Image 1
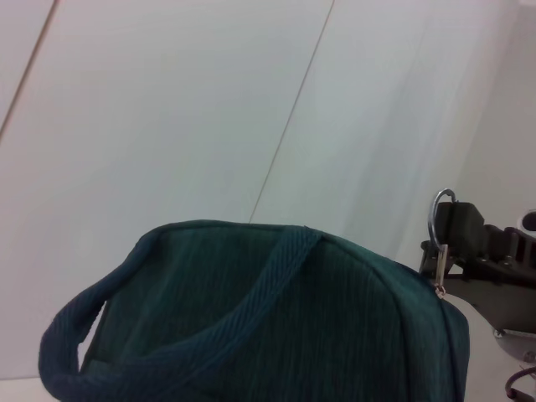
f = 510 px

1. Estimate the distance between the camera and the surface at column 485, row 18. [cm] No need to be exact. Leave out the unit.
124
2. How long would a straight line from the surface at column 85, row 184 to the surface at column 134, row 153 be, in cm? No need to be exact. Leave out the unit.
6
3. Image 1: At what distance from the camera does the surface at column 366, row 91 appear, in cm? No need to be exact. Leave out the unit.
85
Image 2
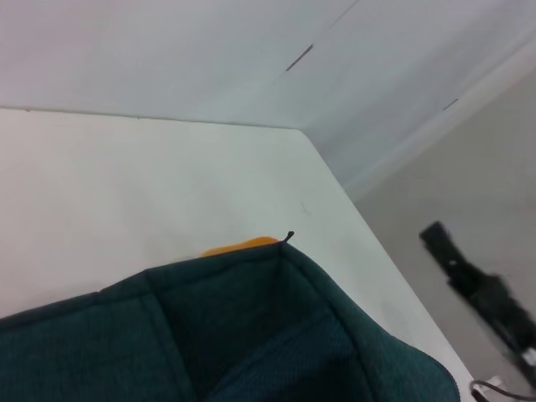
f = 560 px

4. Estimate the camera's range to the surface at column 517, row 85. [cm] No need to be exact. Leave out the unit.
143
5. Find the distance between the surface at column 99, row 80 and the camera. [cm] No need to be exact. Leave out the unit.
49
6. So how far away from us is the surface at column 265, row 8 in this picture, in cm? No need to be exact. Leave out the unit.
53
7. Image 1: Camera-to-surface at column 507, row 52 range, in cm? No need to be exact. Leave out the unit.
153
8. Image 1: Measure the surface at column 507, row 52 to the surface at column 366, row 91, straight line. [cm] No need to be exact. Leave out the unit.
92
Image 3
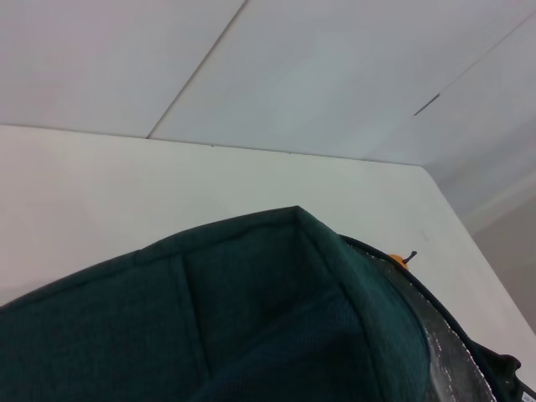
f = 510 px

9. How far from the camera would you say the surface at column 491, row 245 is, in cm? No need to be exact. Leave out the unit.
155
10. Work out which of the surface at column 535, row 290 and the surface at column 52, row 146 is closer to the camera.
surface at column 52, row 146
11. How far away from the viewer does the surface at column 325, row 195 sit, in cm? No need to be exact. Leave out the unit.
67
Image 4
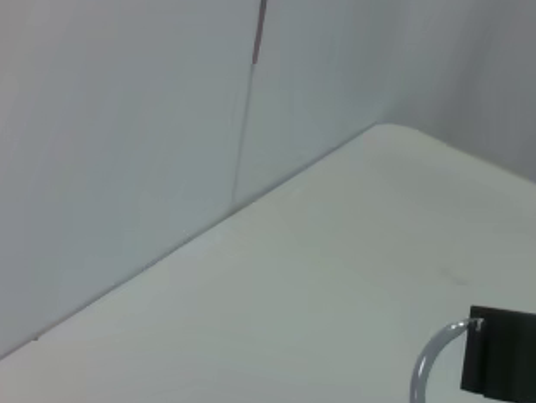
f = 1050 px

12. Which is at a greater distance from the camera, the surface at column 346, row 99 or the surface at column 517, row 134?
surface at column 517, row 134
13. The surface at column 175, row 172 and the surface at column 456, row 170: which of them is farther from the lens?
surface at column 456, row 170
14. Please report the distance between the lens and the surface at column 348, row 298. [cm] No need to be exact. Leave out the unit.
62
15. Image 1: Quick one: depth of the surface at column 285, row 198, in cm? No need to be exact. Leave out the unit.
75
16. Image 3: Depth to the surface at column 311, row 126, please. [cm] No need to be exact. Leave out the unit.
62
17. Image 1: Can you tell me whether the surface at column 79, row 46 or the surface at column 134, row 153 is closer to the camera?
surface at column 79, row 46
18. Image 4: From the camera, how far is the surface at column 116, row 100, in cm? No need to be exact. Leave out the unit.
51
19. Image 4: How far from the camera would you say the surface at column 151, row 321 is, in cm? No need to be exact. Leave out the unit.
57
